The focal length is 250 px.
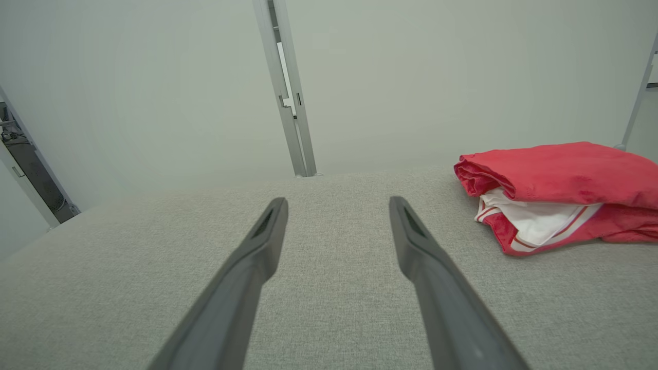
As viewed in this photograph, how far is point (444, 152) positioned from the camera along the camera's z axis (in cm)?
80.0

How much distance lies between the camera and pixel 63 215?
104.9 centimetres

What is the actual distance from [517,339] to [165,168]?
1.07 m

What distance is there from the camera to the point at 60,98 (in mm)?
841

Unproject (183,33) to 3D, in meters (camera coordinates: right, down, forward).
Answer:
(-0.426, -0.435, 0.717)

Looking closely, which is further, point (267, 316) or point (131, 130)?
point (131, 130)

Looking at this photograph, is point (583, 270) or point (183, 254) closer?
point (583, 270)

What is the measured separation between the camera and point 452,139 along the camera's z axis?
780 mm

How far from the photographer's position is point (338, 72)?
2.381 feet

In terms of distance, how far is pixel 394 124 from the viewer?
2.541 ft

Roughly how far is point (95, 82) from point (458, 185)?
111.5cm

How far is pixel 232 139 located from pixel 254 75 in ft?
0.74

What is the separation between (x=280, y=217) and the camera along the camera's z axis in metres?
0.10

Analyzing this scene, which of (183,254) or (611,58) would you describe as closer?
(183,254)

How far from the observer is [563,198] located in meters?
0.25

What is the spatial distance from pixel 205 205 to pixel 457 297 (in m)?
0.48

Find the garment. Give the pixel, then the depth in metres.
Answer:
(560, 192), 0.248 metres

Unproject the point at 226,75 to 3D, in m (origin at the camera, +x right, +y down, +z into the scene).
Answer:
(-0.313, -0.327, 0.761)
